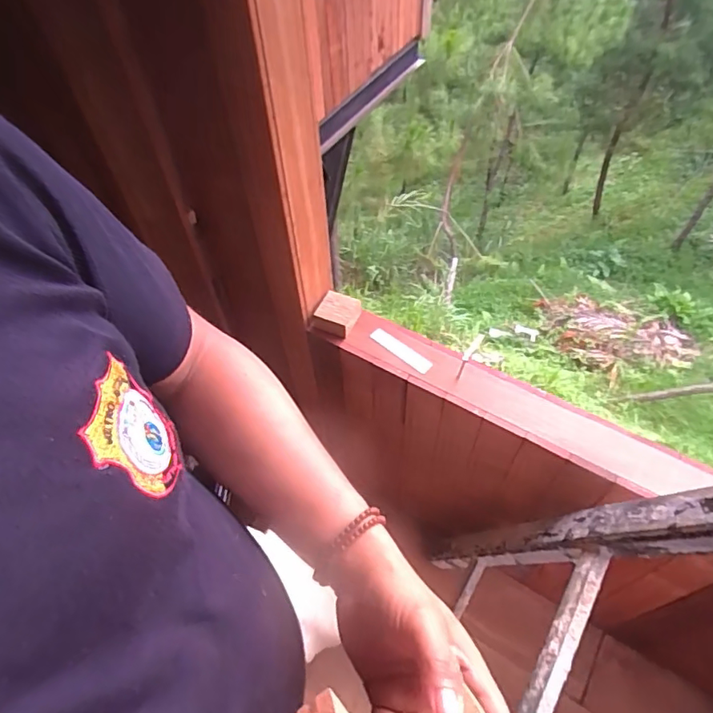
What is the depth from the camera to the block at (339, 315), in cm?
89.6
